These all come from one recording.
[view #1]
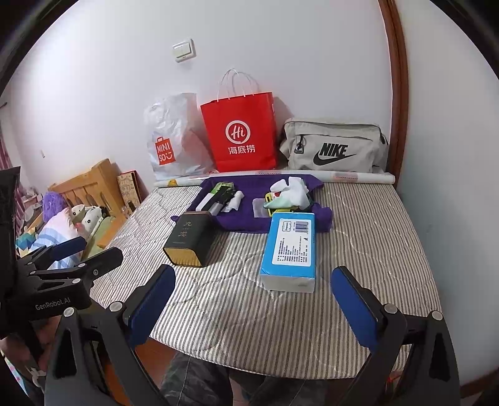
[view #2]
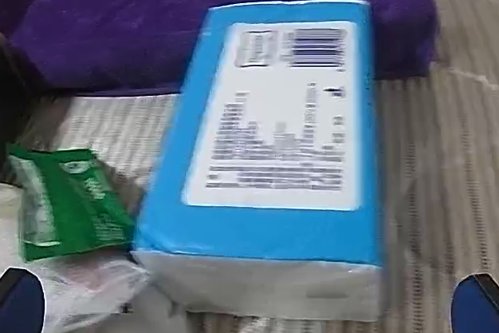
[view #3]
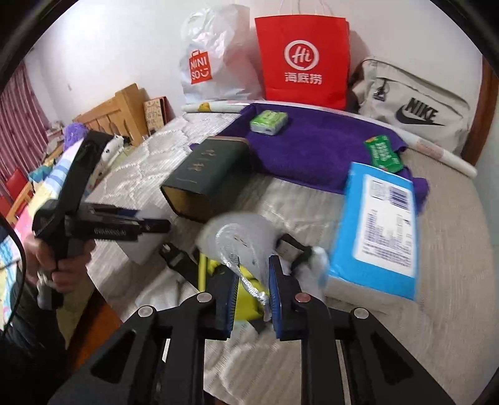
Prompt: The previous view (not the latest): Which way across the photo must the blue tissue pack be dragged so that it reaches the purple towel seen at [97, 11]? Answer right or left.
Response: left

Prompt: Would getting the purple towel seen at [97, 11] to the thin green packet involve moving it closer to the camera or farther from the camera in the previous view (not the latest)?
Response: closer

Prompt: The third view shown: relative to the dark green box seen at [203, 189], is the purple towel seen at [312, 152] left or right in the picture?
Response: right

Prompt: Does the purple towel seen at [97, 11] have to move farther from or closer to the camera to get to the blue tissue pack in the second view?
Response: closer

